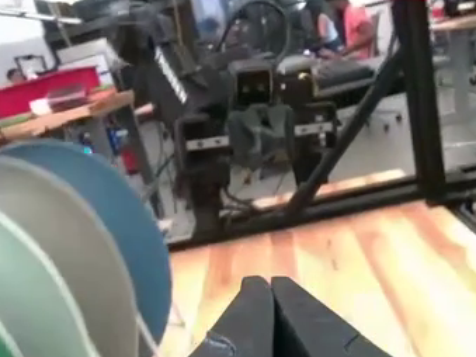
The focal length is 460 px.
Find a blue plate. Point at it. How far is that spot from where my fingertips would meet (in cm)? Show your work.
Where the fingertips would meet: at (276, 299), depth ≈ 11.0 cm
Blue plate: at (82, 167), depth ≈ 41.4 cm
Forward = object depth - fingertip depth = 41.4 - 11.0 = 30.4 cm
Right of the fingertips ≈ -14.8 cm
Down from the fingertips ≈ -6.6 cm
Total distance = √(forward² + right² + down²) = √(30.4² + (-14.8)² + (-6.6)²) = 34.4 cm
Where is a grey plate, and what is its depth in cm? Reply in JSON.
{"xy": [20, 187], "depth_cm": 34.7}
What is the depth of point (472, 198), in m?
0.726
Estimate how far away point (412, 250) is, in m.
0.616
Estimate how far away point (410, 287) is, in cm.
53.2
